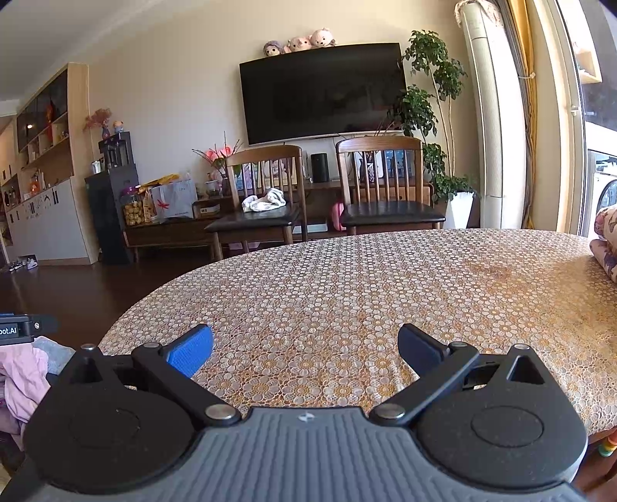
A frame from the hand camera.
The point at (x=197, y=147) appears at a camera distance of 2.13 m.
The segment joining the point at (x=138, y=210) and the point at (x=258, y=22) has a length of 1.83 m.
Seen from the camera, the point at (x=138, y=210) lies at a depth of 2.16 m.
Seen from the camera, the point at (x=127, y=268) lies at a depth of 2.25 m.
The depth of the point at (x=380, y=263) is 0.61 m.
